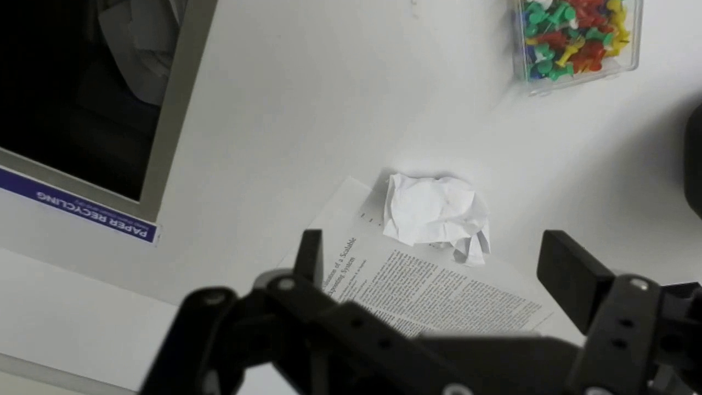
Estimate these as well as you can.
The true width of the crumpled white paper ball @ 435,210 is 3.9 inches.
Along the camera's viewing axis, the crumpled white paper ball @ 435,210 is 14.0 inches out.
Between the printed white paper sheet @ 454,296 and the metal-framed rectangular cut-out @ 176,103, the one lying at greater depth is the printed white paper sheet.
